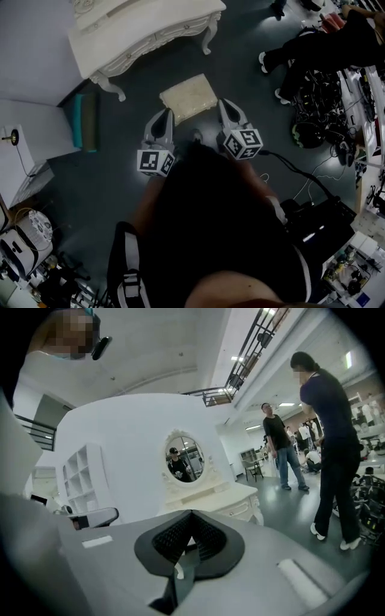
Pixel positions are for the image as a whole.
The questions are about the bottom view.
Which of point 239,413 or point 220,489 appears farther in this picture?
point 239,413

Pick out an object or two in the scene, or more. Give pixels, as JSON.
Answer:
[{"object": "mirror", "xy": [184, 458]}]

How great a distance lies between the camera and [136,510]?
0.956m

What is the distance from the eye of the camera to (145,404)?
1.054 m

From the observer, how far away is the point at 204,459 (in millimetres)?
1050

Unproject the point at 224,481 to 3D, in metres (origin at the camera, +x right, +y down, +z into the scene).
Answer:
(0.336, 0.191, 0.950)

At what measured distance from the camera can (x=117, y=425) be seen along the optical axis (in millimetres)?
1000

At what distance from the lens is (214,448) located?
107.5 centimetres

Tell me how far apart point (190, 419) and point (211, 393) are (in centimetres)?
283.1

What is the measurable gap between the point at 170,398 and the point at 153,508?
1.465 metres

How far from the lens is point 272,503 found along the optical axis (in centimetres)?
130.0

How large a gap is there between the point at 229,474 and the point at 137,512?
1233mm

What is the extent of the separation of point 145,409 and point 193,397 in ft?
2.247

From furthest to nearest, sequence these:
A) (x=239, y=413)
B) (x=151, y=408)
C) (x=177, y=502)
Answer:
(x=239, y=413), (x=151, y=408), (x=177, y=502)

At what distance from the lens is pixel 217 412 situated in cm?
283.4

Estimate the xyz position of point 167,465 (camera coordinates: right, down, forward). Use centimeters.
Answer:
(-30.0, 1.6, 104.1)

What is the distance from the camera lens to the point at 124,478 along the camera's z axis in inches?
38.53

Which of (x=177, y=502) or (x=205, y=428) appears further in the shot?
(x=205, y=428)
